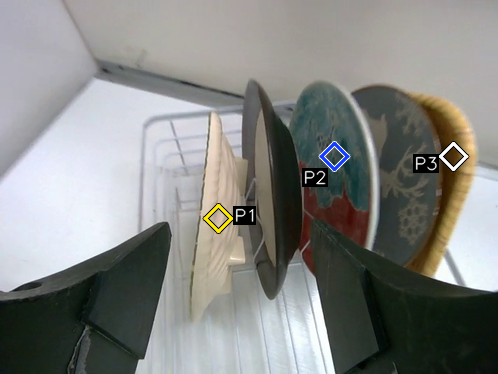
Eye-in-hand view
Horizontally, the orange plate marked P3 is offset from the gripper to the right.
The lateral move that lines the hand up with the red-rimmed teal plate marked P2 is 0.09 m to the right.
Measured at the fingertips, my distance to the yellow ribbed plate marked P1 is 0.05 m.
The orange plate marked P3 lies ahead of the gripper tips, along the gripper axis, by 0.09 m.
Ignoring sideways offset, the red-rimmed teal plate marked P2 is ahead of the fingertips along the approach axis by 0.15 m.
